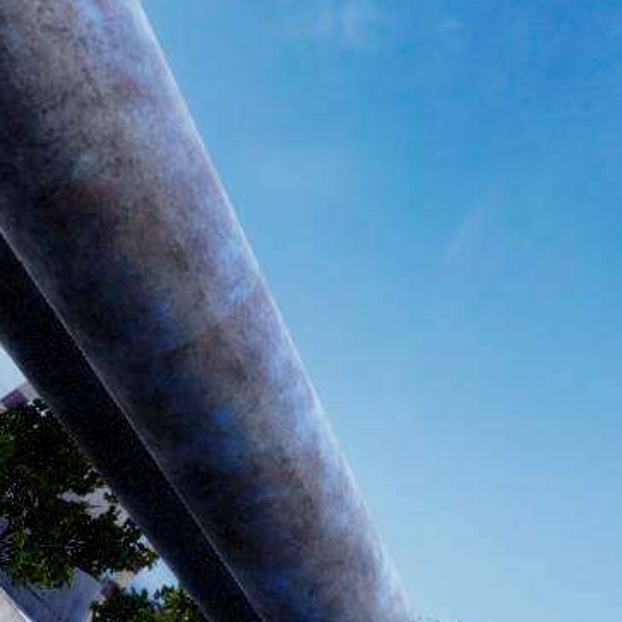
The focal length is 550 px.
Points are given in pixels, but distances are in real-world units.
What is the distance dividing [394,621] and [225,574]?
91 centimetres

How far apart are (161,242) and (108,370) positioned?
0.42 m

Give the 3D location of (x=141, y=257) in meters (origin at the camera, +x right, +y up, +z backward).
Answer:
(-0.41, 0.13, -1.30)

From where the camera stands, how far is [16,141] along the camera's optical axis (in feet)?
3.74

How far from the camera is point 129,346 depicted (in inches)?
55.5

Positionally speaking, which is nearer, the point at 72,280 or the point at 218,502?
the point at 72,280

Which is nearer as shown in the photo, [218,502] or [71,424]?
[218,502]

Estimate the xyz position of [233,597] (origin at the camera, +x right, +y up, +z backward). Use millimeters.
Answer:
(-406, -1463, -2807)

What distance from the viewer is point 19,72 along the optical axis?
3.57 feet

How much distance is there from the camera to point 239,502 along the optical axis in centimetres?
169

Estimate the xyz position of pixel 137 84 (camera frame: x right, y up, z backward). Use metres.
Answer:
(-0.40, 0.52, -1.23)

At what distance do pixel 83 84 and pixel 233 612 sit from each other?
8.78 ft

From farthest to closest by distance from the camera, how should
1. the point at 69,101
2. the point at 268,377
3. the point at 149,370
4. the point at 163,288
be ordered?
the point at 268,377, the point at 149,370, the point at 163,288, the point at 69,101

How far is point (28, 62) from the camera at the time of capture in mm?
1083

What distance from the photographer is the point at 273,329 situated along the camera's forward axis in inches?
64.6

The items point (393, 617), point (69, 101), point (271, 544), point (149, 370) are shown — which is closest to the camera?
point (69, 101)

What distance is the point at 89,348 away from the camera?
147cm

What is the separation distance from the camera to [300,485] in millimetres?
1753

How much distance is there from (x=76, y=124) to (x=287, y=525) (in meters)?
1.32

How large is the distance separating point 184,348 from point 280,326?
14.4 inches

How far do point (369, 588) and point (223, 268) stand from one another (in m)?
1.39

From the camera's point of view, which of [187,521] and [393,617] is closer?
[393,617]

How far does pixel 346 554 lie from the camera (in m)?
1.96
